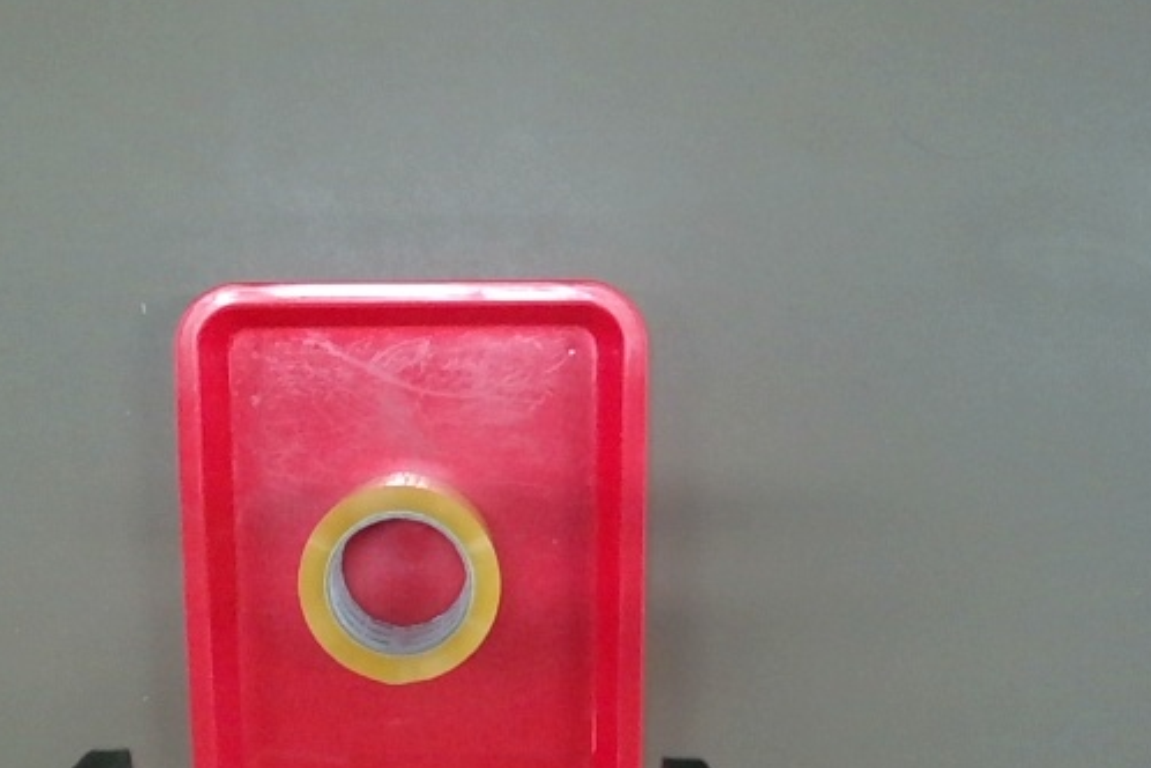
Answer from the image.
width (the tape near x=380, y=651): 11.1 cm
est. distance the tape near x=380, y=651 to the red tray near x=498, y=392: 16.5 cm
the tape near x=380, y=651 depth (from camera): 50.0 cm
